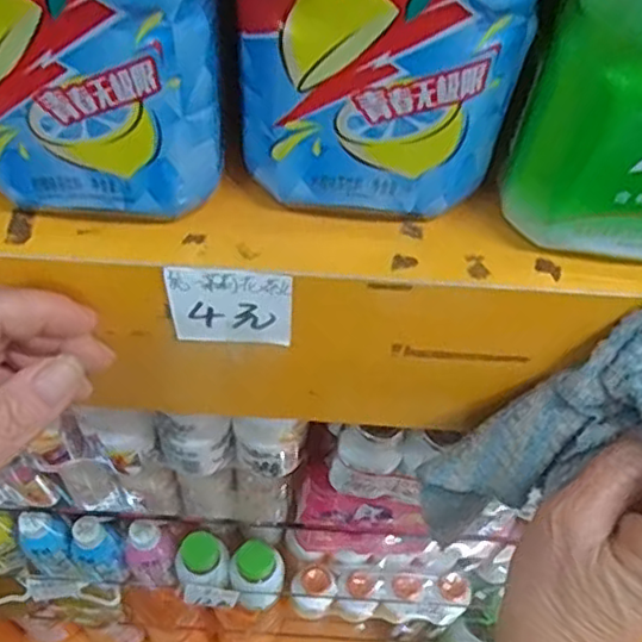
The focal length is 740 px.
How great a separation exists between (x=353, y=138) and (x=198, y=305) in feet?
0.286

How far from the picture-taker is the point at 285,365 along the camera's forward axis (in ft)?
1.107

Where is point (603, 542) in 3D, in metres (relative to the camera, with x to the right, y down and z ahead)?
(0.105, 0.083, 0.273)

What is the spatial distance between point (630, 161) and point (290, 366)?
161 millimetres

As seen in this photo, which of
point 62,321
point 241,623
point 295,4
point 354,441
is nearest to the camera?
point 295,4

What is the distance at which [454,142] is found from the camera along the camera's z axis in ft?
0.843

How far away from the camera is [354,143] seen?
0.852ft

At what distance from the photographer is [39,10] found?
8.45 inches

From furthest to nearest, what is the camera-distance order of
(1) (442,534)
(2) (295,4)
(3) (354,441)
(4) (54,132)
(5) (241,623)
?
(5) (241,623) > (3) (354,441) > (1) (442,534) > (4) (54,132) > (2) (295,4)

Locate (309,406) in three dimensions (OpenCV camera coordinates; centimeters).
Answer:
(-0.6, 4.2, 35.5)

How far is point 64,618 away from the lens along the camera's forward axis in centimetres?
105.3

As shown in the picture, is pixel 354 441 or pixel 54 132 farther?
pixel 354 441

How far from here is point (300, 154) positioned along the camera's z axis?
0.872ft

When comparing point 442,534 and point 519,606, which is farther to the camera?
point 442,534

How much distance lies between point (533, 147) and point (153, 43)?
132 mm

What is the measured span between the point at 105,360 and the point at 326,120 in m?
0.133

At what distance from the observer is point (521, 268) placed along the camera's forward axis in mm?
285

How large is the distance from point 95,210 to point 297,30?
0.322 ft

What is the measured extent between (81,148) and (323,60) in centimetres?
8.4

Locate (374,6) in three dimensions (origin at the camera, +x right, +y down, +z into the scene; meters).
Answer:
(0.015, -0.087, 0.220)

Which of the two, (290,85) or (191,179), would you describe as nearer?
(290,85)

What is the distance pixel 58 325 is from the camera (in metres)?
0.276

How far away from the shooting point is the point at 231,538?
0.770m
